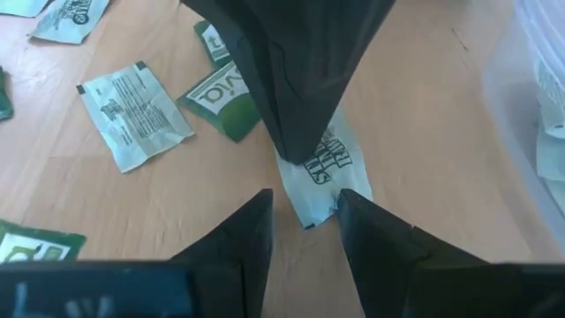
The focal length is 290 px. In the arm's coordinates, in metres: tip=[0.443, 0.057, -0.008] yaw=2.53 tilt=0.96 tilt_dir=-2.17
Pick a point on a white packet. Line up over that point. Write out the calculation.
White packet: at (322, 172)
Where the gripper would land: (310, 207)
Gap right in the picture ≈ 0.006 m
Gap up in the picture ≈ 0.014 m
Picture right, in the arm's axes = (cos(yaw), sin(yaw)) = (cos(2.53), sin(2.53)) = (-0.819, 0.574)
Picture up, in the arm's axes = (-sin(yaw), cos(yaw)) = (-0.574, -0.819)
Move = gap right · picture right + gap up · picture up = 0.006 · (-0.819, 0.574) + 0.014 · (-0.574, -0.819) = (-0.013, -0.008) m
Target = tip + move = (0.443, 0.057) + (-0.013, -0.008) = (0.430, 0.049) m
Length of the move = √((-0.013)² + (-0.008)²) = 0.015 m
Lined up to begin with (within 0.02 m)? 0.015 < 0.02, so yes
